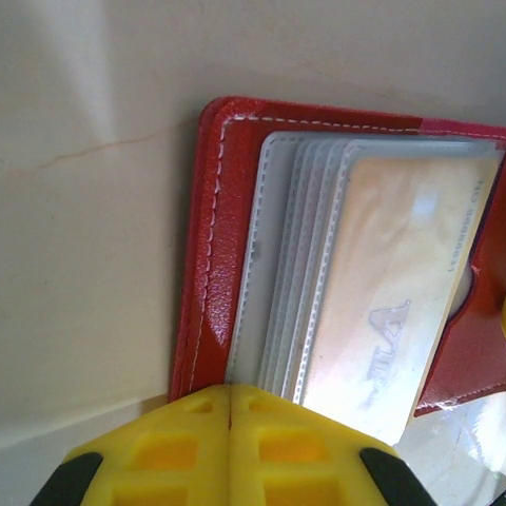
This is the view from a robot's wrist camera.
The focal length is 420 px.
1. gripper has to go left to reach the tan credit card near x=403, y=274?
no
